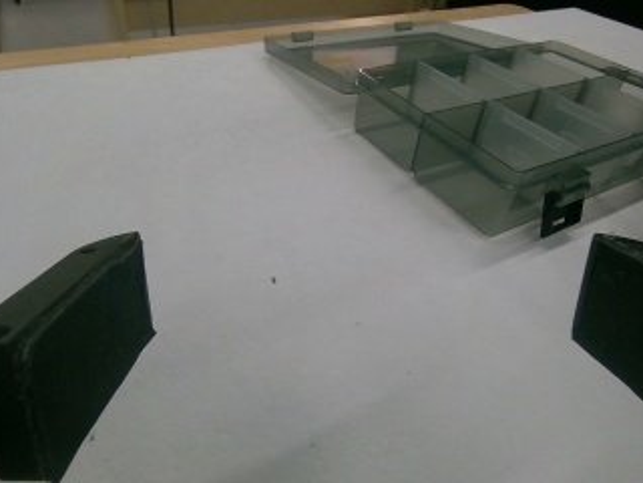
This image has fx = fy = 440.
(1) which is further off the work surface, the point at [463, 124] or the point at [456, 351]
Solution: point at [463, 124]
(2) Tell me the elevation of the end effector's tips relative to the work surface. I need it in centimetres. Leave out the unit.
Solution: 6.9
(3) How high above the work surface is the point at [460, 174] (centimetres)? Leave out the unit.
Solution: 2.3
